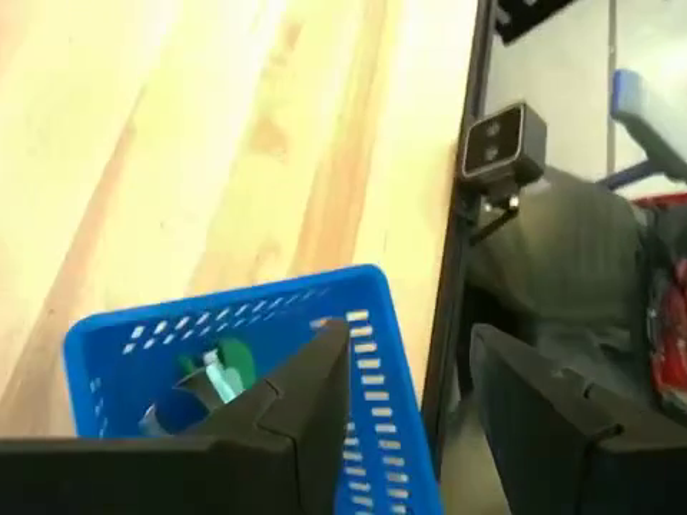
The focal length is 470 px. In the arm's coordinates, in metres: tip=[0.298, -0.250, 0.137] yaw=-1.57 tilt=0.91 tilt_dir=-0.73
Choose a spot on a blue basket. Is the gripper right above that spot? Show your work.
Blue basket: pixel (392, 471)
Spot straight below the gripper: (233, 364)
Error right in the image ≈ 0.060 m
Error up in the image ≈ -0.042 m
Image right, in the arm's axes = (cos(yaw), sin(yaw)) = (cos(-1.57), sin(-1.57)) = (0.001, -1.000)
Image up, in the arm's axes = (-sin(yaw), cos(yaw)) = (1.000, 0.001)
Move = error right × image right + error up × image up = 0.060 × (0.001, -1.000) + (-0.042) × (1.000, 0.001) = (-0.042, -0.060) m
Target = tip + move = (0.298, -0.250) + (-0.042, -0.060) = (0.256, -0.310) m
Distance to move = √((-0.042)² + (-0.060)²) = 0.073 m
Lined up (within 0.02 m)? 0.073 ≥ 0.02, so no
